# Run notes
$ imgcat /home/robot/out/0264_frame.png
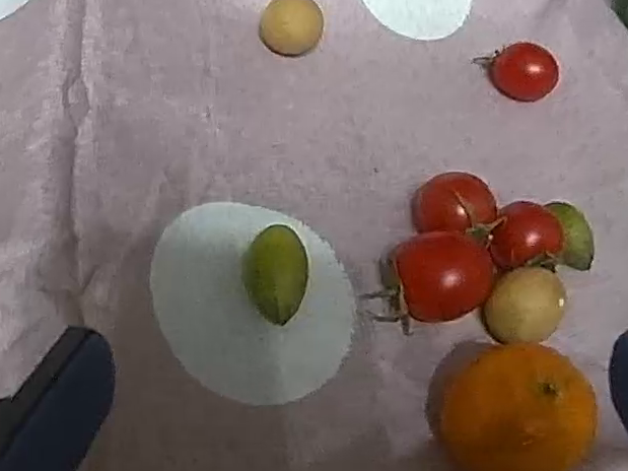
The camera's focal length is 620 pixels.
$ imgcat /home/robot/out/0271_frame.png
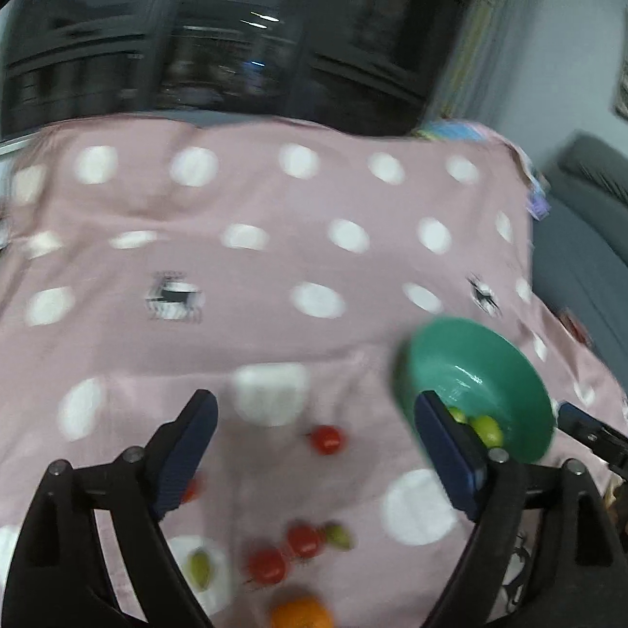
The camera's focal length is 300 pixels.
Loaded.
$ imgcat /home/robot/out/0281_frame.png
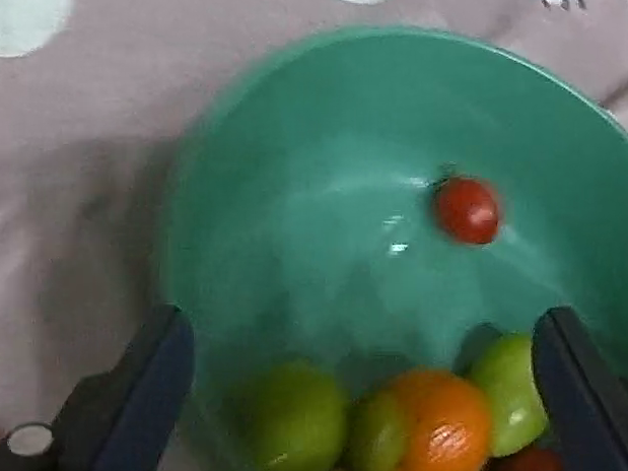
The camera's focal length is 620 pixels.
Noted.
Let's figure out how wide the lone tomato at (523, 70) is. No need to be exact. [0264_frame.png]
About 3 cm.

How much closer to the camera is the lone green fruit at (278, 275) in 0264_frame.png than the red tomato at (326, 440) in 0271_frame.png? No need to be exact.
7 cm.

